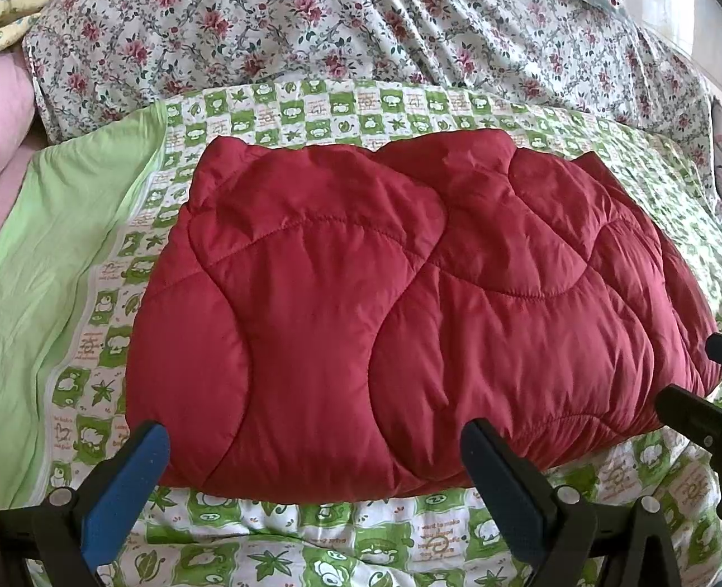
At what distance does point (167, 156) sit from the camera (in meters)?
0.47

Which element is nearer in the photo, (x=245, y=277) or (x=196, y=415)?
(x=196, y=415)

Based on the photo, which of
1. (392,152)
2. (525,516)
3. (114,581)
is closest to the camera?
(525,516)

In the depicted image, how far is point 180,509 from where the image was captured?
17.8 centimetres

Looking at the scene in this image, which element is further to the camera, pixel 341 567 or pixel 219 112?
pixel 219 112

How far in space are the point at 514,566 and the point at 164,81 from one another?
2.516 feet

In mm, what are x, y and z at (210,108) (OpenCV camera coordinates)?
(-235, -312, 471)

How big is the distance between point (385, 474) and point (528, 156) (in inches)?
11.84

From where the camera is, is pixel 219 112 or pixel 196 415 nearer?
pixel 196 415

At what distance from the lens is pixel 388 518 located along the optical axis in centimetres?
19.9

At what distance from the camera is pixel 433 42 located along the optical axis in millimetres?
463

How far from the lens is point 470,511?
201 millimetres

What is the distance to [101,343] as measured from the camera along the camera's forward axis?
0.26 m

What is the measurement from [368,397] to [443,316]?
0.200 feet

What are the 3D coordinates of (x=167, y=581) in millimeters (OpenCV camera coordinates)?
(-106, 166, 123)

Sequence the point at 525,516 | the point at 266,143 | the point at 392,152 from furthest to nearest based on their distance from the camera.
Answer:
the point at 266,143 > the point at 392,152 > the point at 525,516

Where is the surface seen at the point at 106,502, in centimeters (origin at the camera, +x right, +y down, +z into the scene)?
(-5.8, 4.9, 5.3)

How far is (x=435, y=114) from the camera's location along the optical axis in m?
0.51

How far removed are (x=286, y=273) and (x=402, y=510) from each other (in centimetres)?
17.6

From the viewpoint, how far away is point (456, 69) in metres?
0.50

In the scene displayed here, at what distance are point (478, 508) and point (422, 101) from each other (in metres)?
0.56

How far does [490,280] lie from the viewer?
0.649 feet

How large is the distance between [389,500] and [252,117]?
1.795ft
